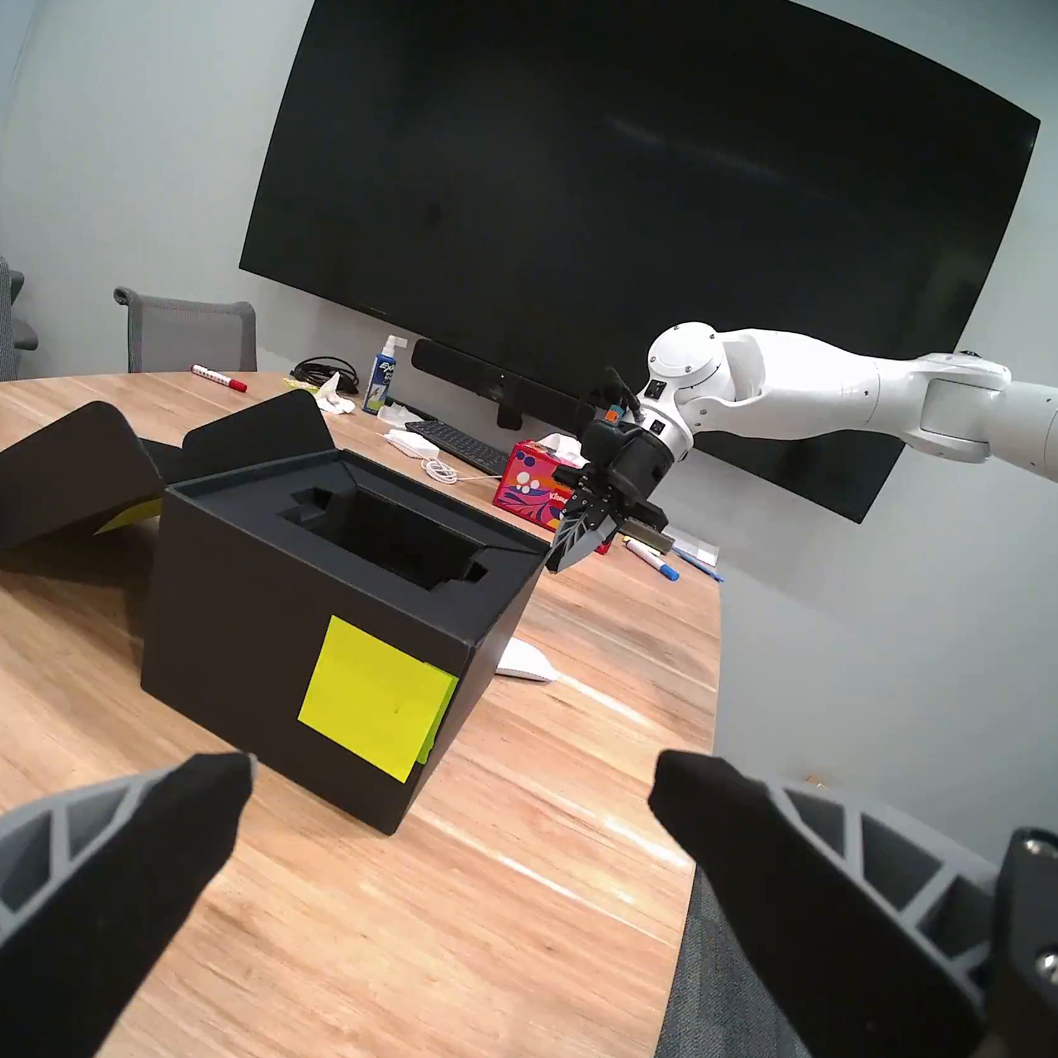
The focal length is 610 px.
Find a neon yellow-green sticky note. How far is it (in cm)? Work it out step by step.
Pixel: (376, 707)
Opposite edges: (312, 671), (435, 732)
Apparent size = √((435 - 312)² + (732 - 671)²) = 137 px
True size ≈ 8.1 cm
Depth = focal length · true size / apparent size = 610 · 8.1 / 137 = 36.1 cm
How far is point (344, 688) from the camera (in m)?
0.353
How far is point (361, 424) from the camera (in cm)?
133.6
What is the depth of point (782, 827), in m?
0.076
